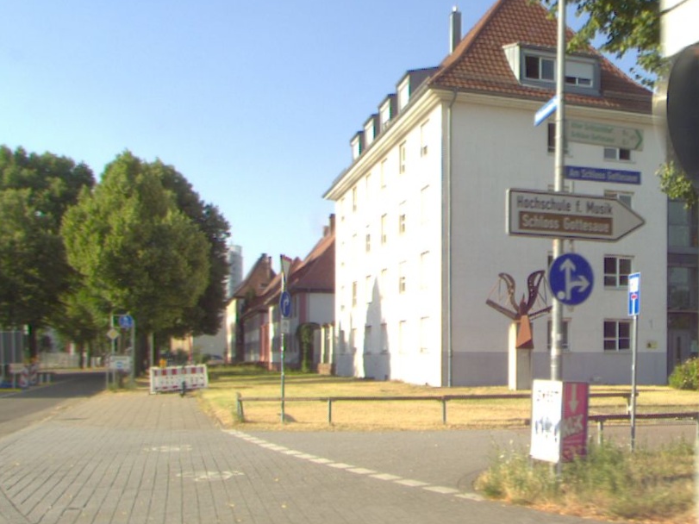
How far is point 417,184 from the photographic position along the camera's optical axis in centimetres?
3834

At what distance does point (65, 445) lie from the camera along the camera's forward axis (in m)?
16.1

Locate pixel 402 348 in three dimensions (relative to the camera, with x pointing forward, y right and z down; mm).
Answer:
(40629, 2591, 3990)

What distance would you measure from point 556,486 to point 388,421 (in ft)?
37.2

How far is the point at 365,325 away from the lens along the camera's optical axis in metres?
48.4

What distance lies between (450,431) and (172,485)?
8.44 m

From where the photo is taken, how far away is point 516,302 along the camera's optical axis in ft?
114

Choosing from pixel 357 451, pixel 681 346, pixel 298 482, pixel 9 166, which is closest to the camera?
pixel 298 482

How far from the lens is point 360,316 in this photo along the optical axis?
4968cm

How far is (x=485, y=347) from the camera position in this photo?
34.3 meters

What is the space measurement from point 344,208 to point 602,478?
159 feet

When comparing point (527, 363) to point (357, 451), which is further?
point (527, 363)

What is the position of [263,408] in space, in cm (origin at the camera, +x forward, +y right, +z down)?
(2380, -230, 390)

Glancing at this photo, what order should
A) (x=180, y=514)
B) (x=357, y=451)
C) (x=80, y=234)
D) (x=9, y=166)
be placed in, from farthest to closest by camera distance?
(x=9, y=166) → (x=80, y=234) → (x=357, y=451) → (x=180, y=514)

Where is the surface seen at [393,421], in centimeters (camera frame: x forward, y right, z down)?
(1968, 103, 358)

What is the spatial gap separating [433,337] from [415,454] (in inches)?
857

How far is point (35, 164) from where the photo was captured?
77.2 meters

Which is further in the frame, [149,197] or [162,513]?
[149,197]

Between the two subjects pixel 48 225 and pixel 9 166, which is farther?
pixel 9 166

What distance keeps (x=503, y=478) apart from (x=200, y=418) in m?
14.6

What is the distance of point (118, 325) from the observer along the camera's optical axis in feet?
144

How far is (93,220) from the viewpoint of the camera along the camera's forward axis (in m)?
43.2

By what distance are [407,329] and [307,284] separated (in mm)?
35534
